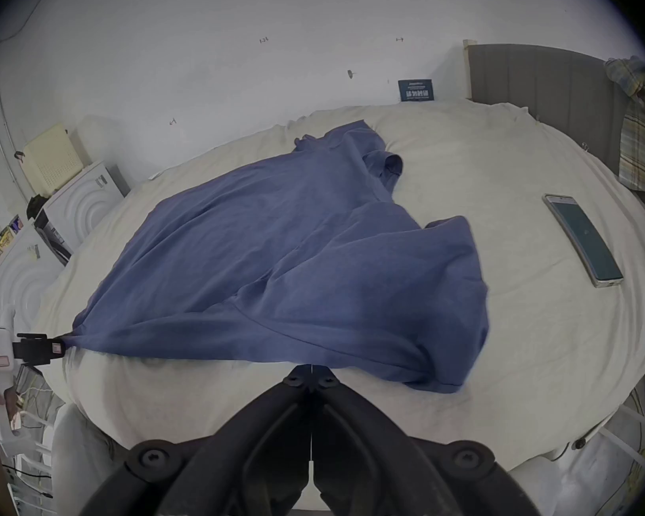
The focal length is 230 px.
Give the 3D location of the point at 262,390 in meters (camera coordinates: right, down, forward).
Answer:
(-0.046, 0.102, 0.151)

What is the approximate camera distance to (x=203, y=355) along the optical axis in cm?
17.3

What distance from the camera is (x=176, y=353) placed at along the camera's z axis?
175 mm

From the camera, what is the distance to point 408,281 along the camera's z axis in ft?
0.473

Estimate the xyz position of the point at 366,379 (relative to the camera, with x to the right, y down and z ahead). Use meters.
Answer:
(0.033, 0.087, 0.146)

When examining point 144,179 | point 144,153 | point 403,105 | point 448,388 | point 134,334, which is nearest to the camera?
point 448,388

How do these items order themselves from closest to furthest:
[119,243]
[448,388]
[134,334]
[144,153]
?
[448,388] → [134,334] → [119,243] → [144,153]

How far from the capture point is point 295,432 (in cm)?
7.0

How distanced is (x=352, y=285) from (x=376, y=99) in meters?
1.116

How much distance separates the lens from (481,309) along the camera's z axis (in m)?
0.117

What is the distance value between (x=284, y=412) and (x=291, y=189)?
1.067 feet

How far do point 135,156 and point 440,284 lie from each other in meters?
1.744

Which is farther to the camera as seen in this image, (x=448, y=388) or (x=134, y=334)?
(x=134, y=334)

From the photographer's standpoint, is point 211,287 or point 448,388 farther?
point 211,287

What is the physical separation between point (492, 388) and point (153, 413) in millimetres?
295

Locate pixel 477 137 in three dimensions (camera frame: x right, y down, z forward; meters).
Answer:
(0.334, -0.259, 0.368)

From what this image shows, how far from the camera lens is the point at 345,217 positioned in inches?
9.78

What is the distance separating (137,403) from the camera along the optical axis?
147 mm

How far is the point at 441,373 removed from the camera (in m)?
0.117

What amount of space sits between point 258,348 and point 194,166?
886 millimetres

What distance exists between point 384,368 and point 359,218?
14.3 cm

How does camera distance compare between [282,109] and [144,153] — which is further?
[144,153]

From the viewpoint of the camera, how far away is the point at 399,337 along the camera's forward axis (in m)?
0.140
